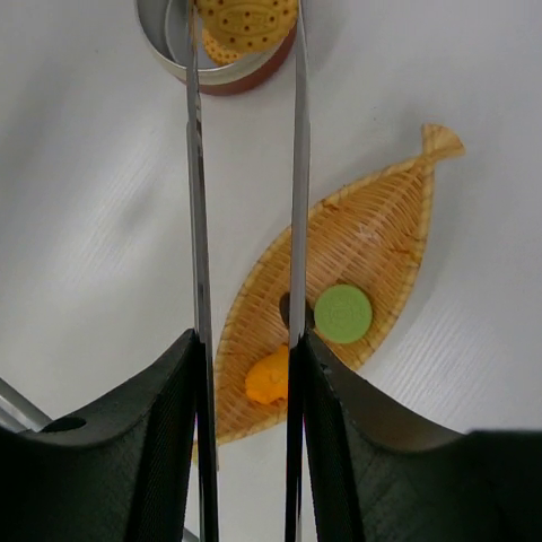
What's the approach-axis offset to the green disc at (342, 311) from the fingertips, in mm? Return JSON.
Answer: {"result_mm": 111}
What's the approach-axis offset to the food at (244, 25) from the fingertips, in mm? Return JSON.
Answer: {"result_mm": 83}
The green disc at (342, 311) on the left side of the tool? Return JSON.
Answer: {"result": false}
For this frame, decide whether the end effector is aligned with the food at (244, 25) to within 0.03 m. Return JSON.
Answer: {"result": false}
